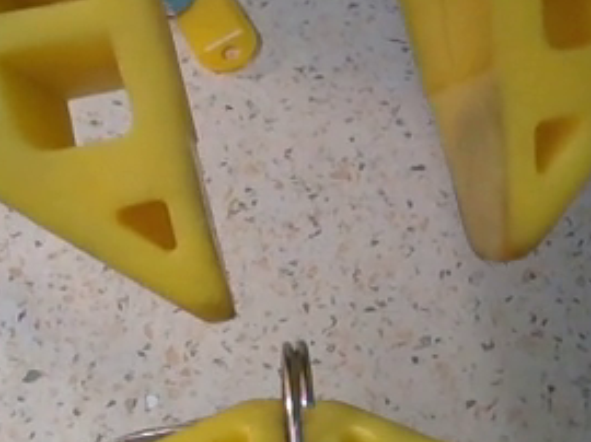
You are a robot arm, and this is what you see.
1. What is the depth value of point [351, 333]? [cm] Number only.
25.4
2. How far is point [526, 219] from point [406, 123]? [cm] Number only.
19.2
3. What distance separates point [526, 219] from the camera? [cm] Number only.
8.9
4. Checking: how far is point [578, 230] from my camera right now? [cm] Number only.
26.3
5. What distance is there between point [351, 333] and point [198, 313]? [cm] Number only.
16.6
6. Depth comparison between point [406, 123] and point [565, 147]: which is farther?
point [406, 123]
